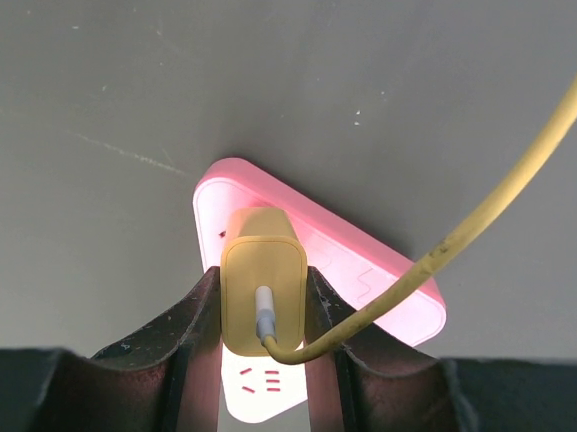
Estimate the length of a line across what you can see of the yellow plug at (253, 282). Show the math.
Physical span ≈ 2.6 cm
Edge pixels: (221, 282), (305, 282)
Span in the image = 305 − 221 = 84 px
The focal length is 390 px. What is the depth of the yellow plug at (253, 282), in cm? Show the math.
Distance from the camera = focal length × physical span / span in the image = 390 × 2.6 / 84 = 12.1 cm
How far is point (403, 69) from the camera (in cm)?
18.8
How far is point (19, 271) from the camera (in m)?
0.209
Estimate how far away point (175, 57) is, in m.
0.176
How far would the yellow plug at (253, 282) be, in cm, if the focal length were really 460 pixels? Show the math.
Distance from the camera = focal length × physical span / span in the image = 460 × 2.6 / 84 = 14.2 cm
